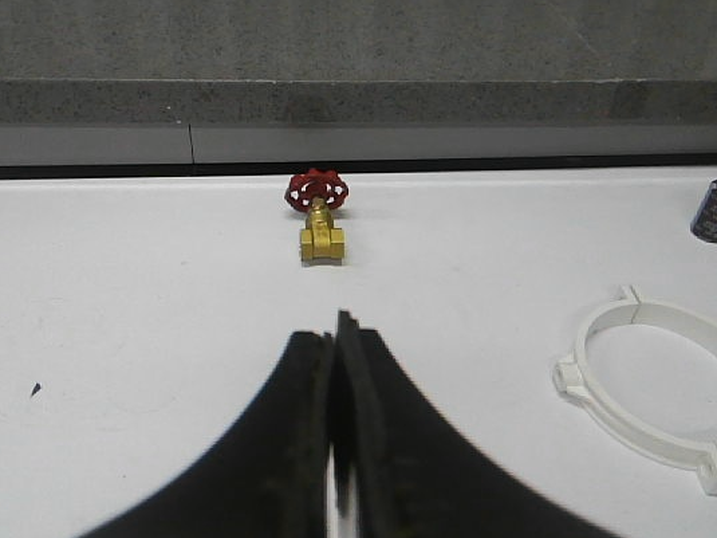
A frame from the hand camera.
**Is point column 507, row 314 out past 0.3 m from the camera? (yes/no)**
Yes.

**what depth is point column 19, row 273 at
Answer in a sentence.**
Looking through the camera, point column 19, row 273 is about 48.2 cm away.

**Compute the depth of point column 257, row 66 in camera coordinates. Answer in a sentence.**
Along the camera's viewing axis, point column 257, row 66 is 54.1 cm out.

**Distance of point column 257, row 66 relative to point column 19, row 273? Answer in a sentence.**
A straight line from point column 19, row 273 to point column 257, row 66 would be 24.7 cm long.

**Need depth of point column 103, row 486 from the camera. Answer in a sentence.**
Measured from the camera, point column 103, row 486 is 36.7 cm away.

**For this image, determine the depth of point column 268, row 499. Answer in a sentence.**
Point column 268, row 499 sits 6.9 cm from the camera.

